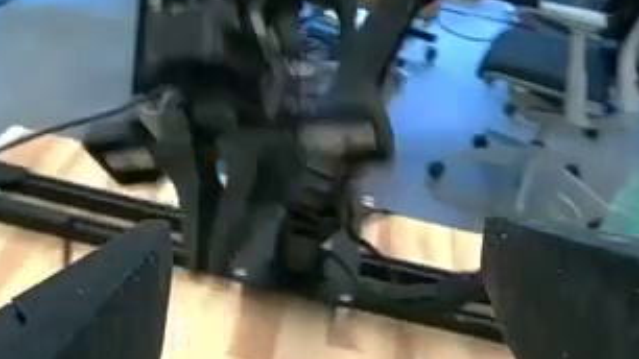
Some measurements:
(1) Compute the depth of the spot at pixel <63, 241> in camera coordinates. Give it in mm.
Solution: 688 mm or so.
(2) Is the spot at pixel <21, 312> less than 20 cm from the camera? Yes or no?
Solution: yes
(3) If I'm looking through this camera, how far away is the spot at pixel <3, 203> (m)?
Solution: About 0.692 m from the camera.
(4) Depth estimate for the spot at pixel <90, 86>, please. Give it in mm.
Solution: 2776 mm, roughly.
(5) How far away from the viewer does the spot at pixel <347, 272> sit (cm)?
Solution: 68.8 cm.
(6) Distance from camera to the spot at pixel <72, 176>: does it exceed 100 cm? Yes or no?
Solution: no
